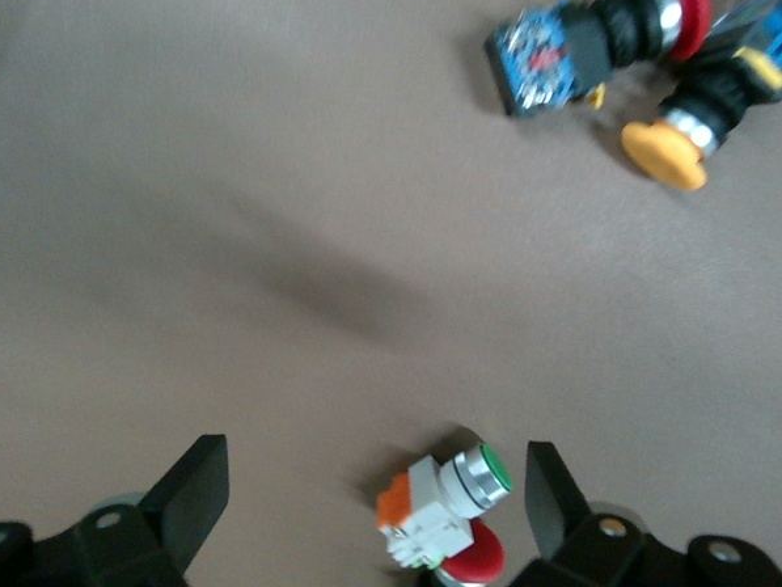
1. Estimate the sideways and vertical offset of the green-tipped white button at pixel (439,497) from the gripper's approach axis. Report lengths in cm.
Shift 2.4 cm to the right and 4.4 cm down.
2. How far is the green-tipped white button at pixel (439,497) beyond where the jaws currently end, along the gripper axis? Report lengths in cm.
Around 6.3 cm forward.
